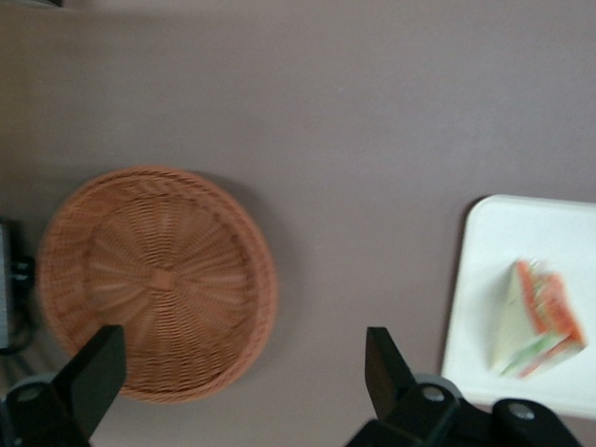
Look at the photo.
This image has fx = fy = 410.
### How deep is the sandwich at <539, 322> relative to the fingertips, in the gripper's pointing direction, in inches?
Around 9.5 in.

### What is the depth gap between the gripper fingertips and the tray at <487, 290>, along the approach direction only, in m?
Around 0.328 m.

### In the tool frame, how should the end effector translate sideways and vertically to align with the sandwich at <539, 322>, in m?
Right 0.284 m; down 0.117 m.

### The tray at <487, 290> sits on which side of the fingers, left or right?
Right.

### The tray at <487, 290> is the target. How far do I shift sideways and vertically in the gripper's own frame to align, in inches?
Right 10.8 in; down 4.6 in.

